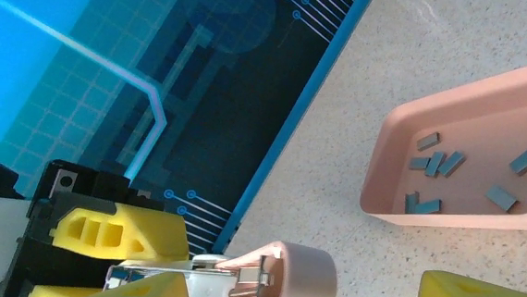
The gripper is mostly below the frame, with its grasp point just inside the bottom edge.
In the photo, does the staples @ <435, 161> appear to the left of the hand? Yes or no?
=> no
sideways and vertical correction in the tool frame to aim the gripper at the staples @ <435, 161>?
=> 0.138 m right, then 0.096 m down
